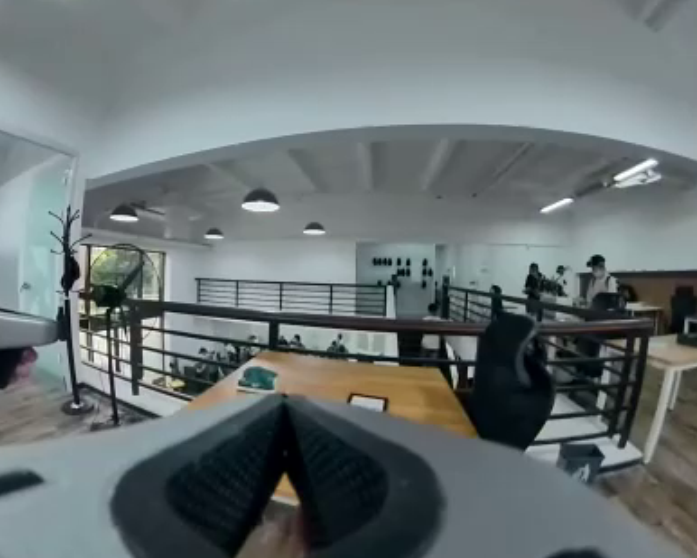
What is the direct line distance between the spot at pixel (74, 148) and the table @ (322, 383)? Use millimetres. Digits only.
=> 2965
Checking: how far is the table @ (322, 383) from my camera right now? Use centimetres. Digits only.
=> 118.2
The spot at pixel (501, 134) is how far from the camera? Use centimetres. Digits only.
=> 156.1
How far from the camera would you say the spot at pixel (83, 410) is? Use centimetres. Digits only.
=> 147.1
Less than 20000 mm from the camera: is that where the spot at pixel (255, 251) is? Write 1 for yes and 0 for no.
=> 1
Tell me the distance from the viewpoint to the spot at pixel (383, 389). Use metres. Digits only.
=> 1.171
